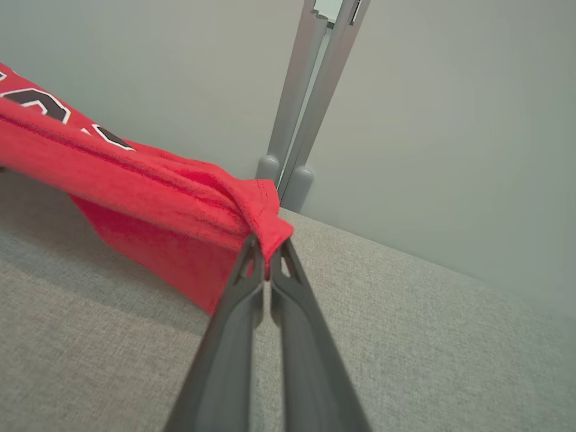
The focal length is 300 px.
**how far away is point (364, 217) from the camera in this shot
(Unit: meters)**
I'd estimate 0.592 metres.

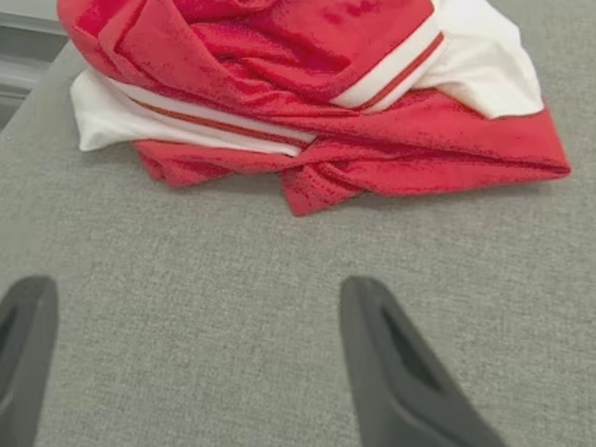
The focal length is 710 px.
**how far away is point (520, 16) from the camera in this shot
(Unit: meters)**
I'd estimate 0.428 metres.

